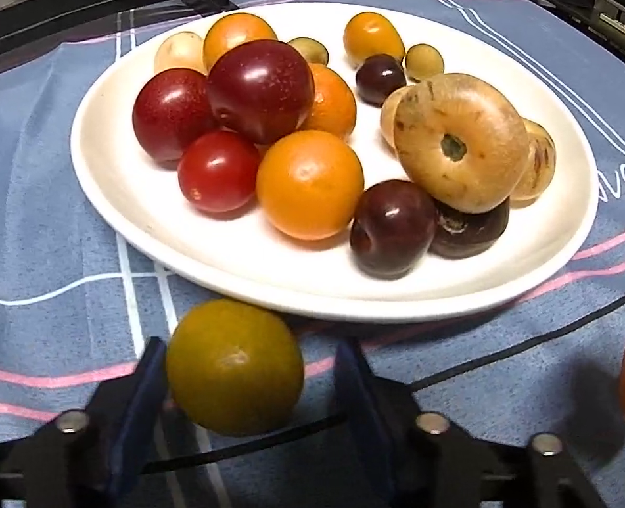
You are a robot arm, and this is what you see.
quick q: the spot at column 158, row 274 farther from cam than the green citrus at column 235, row 367? Reply YES or NO.
YES.
Between the spot at column 145, row 30 and the spot at column 145, row 306, which is at greater depth?
The spot at column 145, row 30.
Tell me the distance from the viewpoint to the spot at column 466, row 503. Answer in centimetres.
5.9 cm.
The green citrus at column 235, row 367 is how far from the spot at column 316, row 127? Answer in centimetres.
10.6 cm.
From this vantage point, how far off is the spot at column 316, row 127? Answer in centimetres.
16.1 cm.
In three-dimensional space, how far apart are the spot at column 466, row 503 and the spot at column 145, row 30? Answer in centimetres.
38.6 cm.
